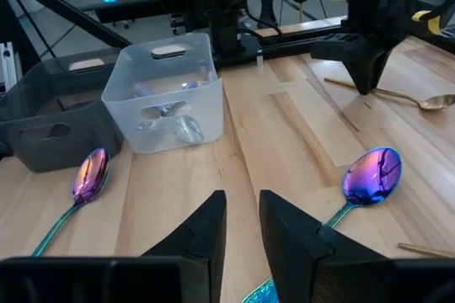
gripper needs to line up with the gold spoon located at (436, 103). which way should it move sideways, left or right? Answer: right
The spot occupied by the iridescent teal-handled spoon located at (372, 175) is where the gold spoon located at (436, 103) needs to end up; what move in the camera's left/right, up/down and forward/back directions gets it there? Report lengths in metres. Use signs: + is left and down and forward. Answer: [0.143, 0.085, -0.104]
